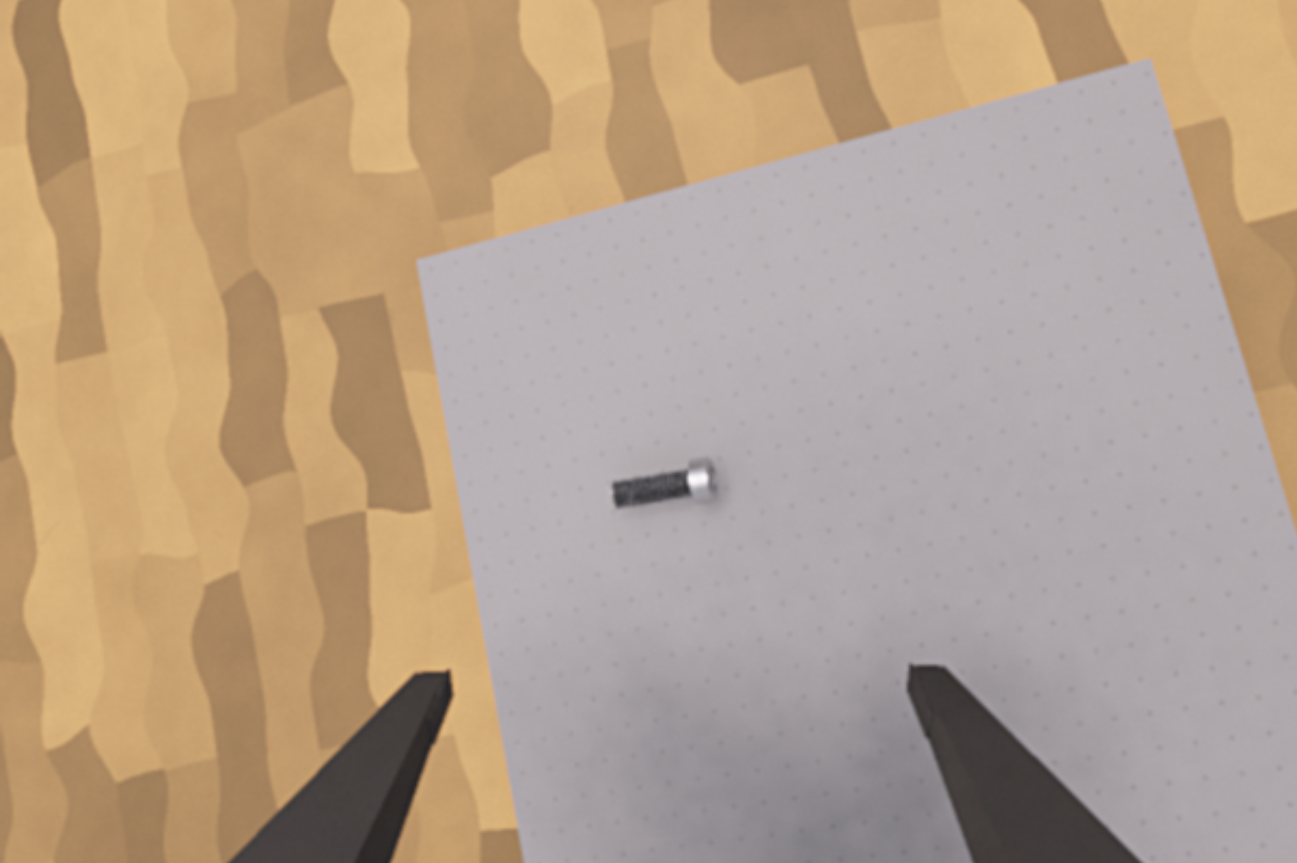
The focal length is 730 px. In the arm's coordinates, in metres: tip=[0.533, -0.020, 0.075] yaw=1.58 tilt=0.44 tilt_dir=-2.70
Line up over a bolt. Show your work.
Bolt: pixel (670, 486)
Going straight down, the gripper lands at: (726, 591)
Offset right in the picture ≈ -0.018 m
Offset up in the picture ≈ 0.036 m
Picture right, in the arm's axes = (cos(yaw), sin(yaw)) = (cos(1.58), sin(1.58)) = (-0.009, 1.000)
Picture up, in the arm's axes = (-sin(yaw), cos(yaw)) = (-1.000, -0.009)
Move = offset right · picture right + offset up · picture up = -0.018 · (-0.009, 1.000) + 0.036 · (-1.000, -0.009) = (-0.036, -0.018) m
Goal = tip + move = (0.533, -0.020) + (-0.036, -0.018) = (0.497, -0.038) m
Length of the move = √((-0.036)² + (-0.018)²) = 0.040 m
Lined up to begin with (within 0.02 m)? 0.040 ≥ 0.02, so no
